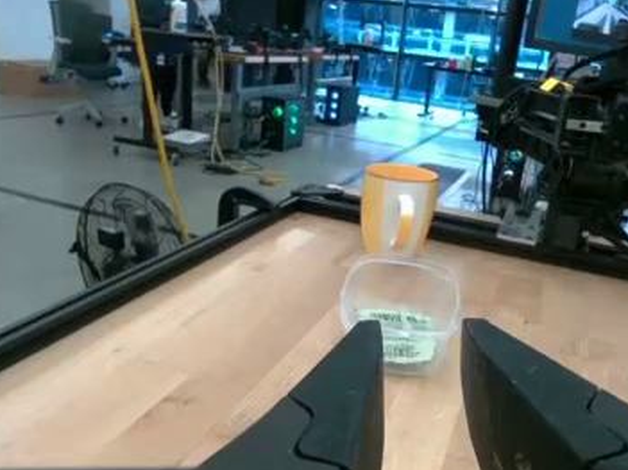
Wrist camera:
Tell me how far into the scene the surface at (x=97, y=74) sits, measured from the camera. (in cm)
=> 505.3 centimetres
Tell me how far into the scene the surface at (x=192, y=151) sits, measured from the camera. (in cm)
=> 431.8 centimetres
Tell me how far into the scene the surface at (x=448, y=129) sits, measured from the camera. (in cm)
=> 510.3 centimetres
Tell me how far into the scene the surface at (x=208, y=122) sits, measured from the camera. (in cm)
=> 466.9 centimetres
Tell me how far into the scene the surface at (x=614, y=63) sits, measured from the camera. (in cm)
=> 57.6 centimetres
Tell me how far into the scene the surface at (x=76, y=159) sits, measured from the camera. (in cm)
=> 408.3 centimetres
